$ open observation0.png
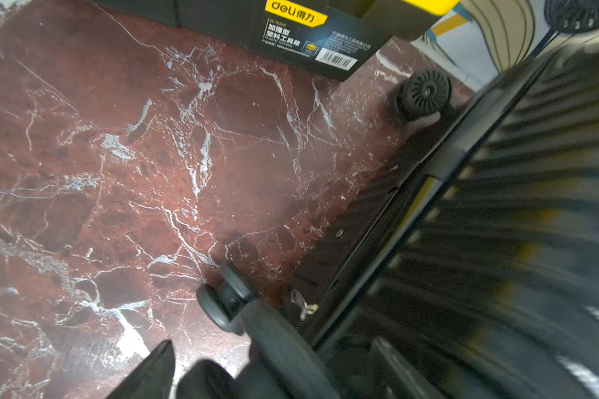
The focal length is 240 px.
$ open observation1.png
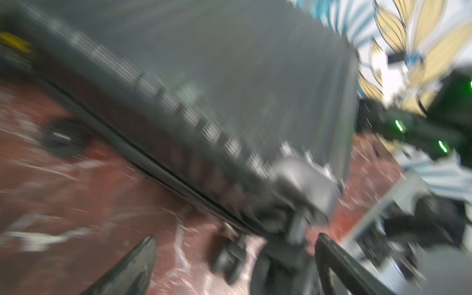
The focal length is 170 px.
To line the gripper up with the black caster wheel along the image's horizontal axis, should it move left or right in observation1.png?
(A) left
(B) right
A
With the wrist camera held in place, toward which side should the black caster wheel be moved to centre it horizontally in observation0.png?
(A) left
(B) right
A
